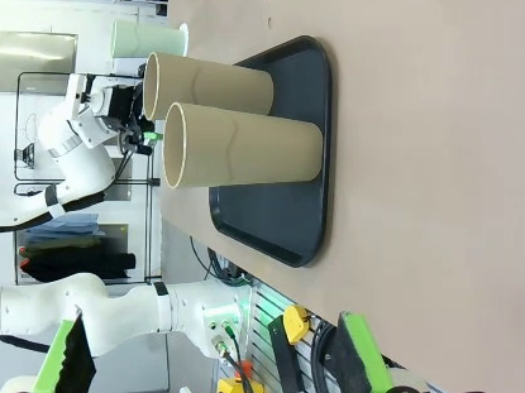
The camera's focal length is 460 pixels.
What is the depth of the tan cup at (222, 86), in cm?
60.0
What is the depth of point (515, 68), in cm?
25.1
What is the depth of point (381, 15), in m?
0.382
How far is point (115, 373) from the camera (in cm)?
483.5
